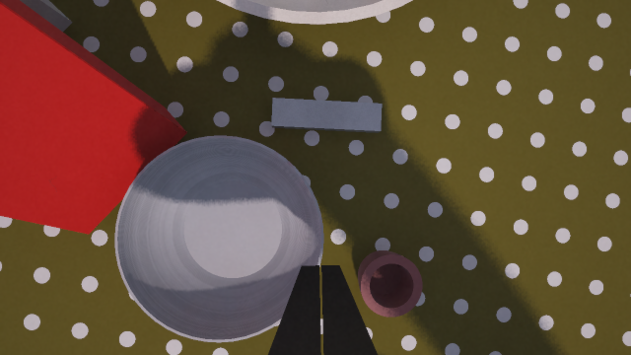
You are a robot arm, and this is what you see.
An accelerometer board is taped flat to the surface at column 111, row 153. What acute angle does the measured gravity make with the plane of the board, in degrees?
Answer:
30°
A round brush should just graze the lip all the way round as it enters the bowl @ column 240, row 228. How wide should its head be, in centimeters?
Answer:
9.4 cm
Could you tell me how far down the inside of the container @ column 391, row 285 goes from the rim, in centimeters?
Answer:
1.7 cm
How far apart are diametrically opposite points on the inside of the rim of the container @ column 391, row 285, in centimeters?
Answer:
2.3 cm
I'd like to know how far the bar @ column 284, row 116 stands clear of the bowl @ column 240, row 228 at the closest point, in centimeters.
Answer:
2.3 cm
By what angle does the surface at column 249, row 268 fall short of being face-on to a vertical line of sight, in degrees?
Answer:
1°
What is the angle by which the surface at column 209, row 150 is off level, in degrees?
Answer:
60°
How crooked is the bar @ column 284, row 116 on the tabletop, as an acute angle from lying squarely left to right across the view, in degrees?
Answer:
2°
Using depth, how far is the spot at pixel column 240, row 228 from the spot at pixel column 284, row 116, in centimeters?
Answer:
6.7 cm
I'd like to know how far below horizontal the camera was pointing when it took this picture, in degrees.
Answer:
87°
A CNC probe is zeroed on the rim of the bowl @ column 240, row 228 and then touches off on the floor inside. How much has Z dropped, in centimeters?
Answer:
2.9 cm
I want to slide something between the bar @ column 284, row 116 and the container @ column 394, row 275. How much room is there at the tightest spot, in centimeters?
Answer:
6.7 cm
